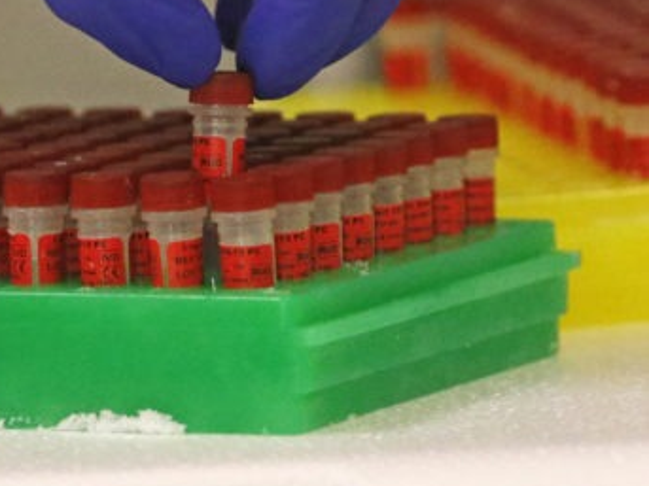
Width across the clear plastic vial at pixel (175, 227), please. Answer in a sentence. Measured across, the clear plastic vial at pixel (175, 227) comes to 1.1 centimeters.
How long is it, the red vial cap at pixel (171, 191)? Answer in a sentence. Taking its longest dimension, the red vial cap at pixel (171, 191) measures about 1.3 centimeters.
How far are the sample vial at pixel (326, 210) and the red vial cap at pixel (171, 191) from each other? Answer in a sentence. The red vial cap at pixel (171, 191) lies at a distance from the sample vial at pixel (326, 210) of about 3.7 centimeters.
